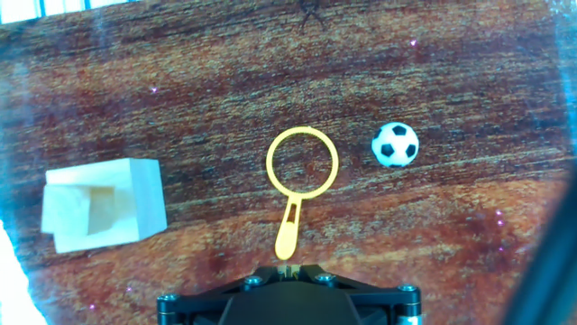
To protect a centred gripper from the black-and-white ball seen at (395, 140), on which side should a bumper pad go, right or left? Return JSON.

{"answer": "right"}

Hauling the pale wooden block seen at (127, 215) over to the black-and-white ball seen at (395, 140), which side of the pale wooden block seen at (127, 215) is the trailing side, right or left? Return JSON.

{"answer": "left"}

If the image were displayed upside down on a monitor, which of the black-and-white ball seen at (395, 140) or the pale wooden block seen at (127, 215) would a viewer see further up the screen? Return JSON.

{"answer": "the pale wooden block"}

